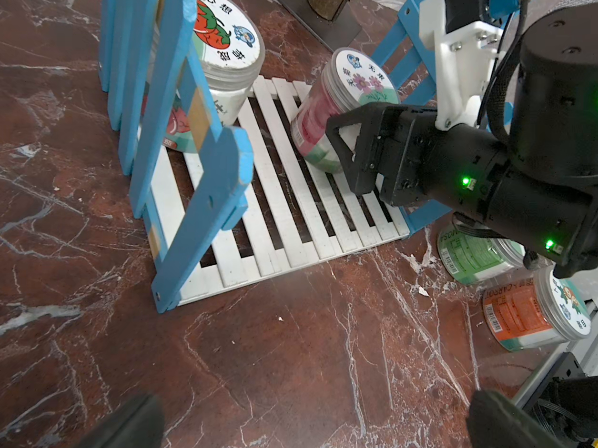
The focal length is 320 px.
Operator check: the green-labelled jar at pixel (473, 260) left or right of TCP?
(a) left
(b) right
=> b
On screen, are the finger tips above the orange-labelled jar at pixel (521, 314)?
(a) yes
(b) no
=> b
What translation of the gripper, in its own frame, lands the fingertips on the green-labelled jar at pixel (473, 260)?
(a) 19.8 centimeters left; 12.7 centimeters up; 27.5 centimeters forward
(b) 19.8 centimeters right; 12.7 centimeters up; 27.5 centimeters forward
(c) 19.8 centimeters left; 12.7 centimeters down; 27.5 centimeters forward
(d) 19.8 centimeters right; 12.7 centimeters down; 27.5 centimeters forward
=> d
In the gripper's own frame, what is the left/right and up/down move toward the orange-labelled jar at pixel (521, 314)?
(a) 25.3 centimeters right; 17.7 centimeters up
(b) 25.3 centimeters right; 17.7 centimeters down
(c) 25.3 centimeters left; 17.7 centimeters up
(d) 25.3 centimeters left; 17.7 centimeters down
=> b
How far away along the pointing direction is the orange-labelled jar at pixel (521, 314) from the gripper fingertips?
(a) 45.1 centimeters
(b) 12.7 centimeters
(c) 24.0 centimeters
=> c
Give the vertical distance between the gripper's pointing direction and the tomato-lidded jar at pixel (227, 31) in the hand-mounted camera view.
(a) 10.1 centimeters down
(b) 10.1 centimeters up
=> b
